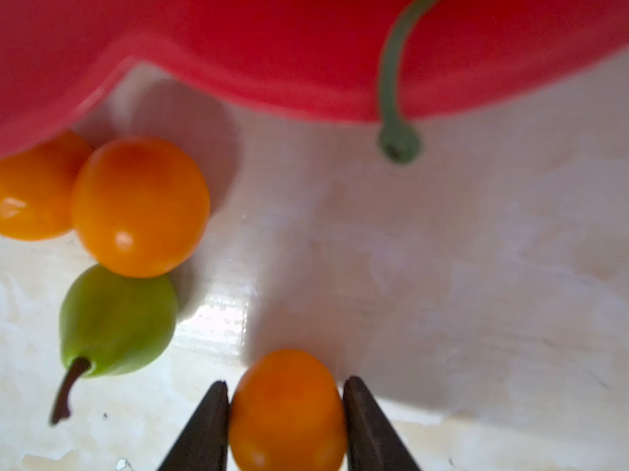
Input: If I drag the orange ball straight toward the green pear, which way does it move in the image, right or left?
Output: left
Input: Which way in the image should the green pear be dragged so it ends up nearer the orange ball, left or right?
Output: right
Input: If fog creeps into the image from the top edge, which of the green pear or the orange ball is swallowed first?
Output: the green pear
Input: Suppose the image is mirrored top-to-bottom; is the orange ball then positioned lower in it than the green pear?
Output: no
